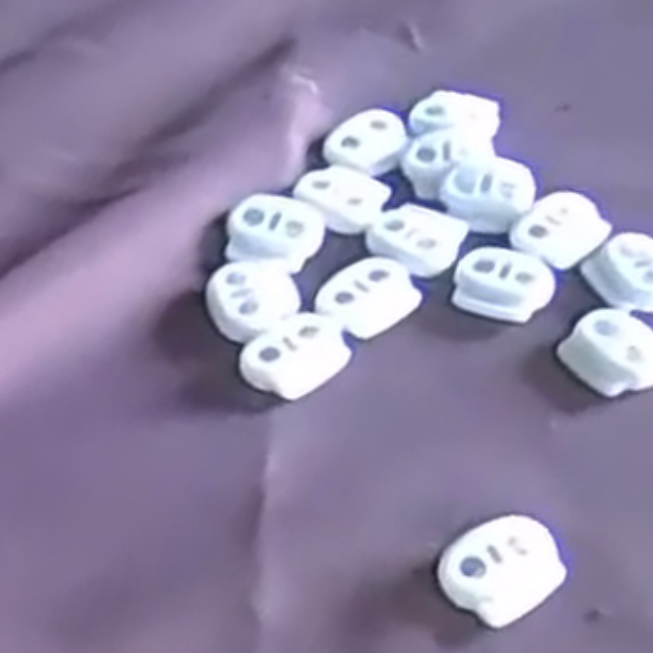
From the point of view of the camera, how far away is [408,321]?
0.333m

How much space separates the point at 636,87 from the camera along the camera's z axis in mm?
386

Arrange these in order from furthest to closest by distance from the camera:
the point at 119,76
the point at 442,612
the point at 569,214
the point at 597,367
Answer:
the point at 119,76
the point at 569,214
the point at 597,367
the point at 442,612

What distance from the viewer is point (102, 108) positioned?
0.398m

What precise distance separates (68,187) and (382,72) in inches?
3.45

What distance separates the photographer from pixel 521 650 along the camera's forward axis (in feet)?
0.903

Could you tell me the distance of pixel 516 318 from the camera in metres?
0.332

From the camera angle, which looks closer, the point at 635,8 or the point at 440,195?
the point at 440,195

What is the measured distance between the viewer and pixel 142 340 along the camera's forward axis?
0.341 meters

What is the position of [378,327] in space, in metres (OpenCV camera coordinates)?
(0.012, 0.000, 0.333)

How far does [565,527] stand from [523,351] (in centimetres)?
5.0

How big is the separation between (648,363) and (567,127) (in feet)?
0.282

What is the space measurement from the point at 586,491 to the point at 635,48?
0.151 m

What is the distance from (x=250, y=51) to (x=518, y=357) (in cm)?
13.2

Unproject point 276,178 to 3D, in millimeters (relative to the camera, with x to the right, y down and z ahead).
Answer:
(-12, -36, 362)

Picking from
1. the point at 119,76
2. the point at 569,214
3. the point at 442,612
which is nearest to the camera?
the point at 442,612

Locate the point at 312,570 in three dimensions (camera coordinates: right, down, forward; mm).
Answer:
(-2, 46, 291)

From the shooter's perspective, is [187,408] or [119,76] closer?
[187,408]

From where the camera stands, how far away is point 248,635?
0.929 feet

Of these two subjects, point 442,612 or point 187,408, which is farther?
point 187,408

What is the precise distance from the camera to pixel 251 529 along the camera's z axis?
0.977 feet

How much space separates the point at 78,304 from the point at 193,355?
0.028 metres

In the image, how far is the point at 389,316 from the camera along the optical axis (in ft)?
1.099
